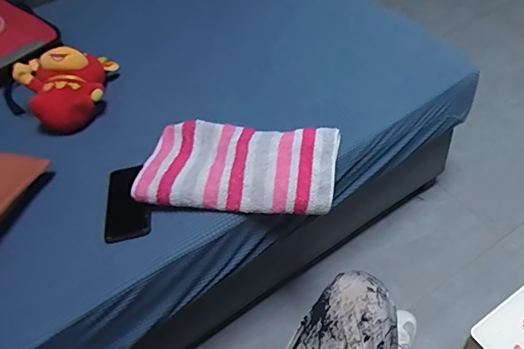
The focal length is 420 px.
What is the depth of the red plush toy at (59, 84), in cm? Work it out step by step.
Opposite edges: (12, 70), (119, 70)
Real size ≈ 22.5 cm
Size in the image = 119 - 12 = 107 px
Distance = focal length * real size / size in the image = 420 * 22.5 / 107 = 88.3 cm
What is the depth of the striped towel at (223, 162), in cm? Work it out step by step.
Opposite edges: (139, 171), (334, 183)
Real size ≈ 35.5 cm
Size in the image = sqrt((334 - 139)^2 + (183 - 171)^2) = 195 px
Distance = focal length * real size / size in the image = 420 * 35.5 / 195 = 76.5 cm
